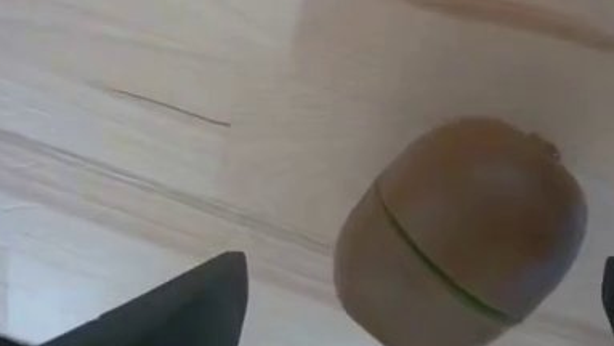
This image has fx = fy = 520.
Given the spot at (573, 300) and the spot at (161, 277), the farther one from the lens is the spot at (161, 277).
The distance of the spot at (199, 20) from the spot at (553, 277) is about 118 mm.
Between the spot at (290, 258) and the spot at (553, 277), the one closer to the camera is the spot at (553, 277).
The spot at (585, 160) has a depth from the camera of 134 mm.
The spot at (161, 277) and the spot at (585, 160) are 148 mm apart.
